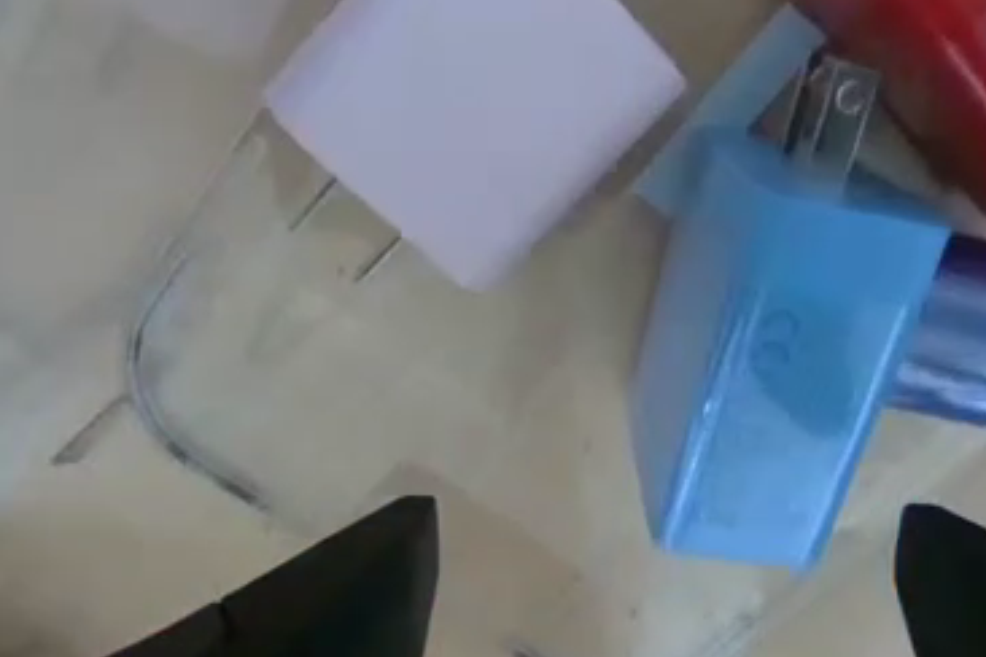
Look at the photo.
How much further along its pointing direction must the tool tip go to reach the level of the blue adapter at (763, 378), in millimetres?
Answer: 13 millimetres
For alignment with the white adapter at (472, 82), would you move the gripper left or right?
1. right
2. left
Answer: 2
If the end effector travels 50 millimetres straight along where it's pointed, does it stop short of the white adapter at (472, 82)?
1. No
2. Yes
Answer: 1
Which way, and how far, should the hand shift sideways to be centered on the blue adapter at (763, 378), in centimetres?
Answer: right: 1.4 centimetres
